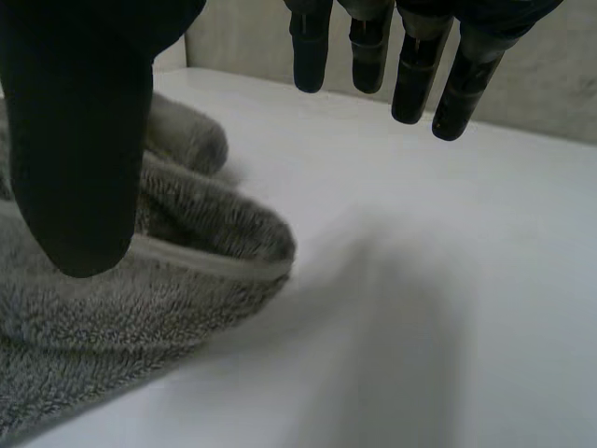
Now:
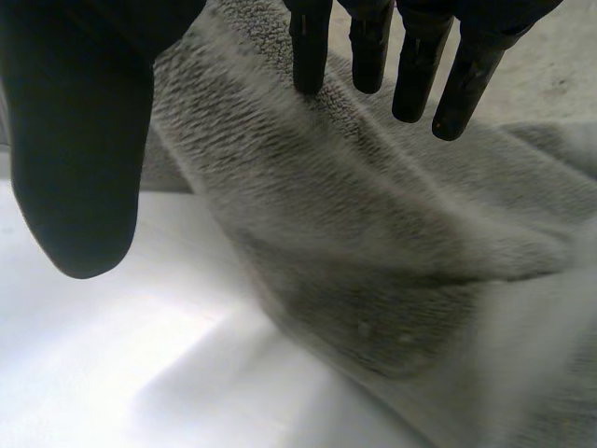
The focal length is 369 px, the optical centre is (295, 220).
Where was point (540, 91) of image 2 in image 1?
[565, 94]
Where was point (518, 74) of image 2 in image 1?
[541, 74]
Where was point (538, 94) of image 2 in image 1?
[563, 97]
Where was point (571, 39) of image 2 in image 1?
out of view
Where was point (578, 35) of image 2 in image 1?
out of view
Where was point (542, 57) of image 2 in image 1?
[570, 56]
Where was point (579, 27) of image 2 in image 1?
out of view
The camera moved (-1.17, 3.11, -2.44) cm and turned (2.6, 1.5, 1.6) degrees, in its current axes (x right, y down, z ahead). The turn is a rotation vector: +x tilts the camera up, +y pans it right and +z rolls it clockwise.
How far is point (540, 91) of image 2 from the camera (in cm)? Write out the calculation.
In image 1: (565, 94)
Lens distortion: small
Corrected for the turn = (565, 94) rotated by (-2.6, -1.5, -1.6) degrees = (543, 107)
Parallax in y = 107 - 91 = 16 px
Pixels from centre = 107 - 220 = -113 px
Depth = (focal length * move down - pixels from centre * move ahead) / parallax = (369 * 3.11 - (-113) * (-2.44)) / 16 = (1147.59 - 275.72) / 16 = 871.87 / 16 = 54.5 cm
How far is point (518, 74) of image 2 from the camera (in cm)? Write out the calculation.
In image 1: (541, 74)
Lens distortion: small
Corrected for the turn = (541, 74) rotated by (-2.6, -1.5, -1.6) degrees = (520, 89)
Parallax in y = 89 - 74 = 15 px
Pixels from centre = 89 - 220 = -131 px
Depth = (focal length * move down - pixels from centre * move ahead) / parallax = (369 * 3.11 - (-131) * (-2.44)) / 15 = (1147.59 - 319.64) / 15 = 827.95 / 15 = 55.2 cm
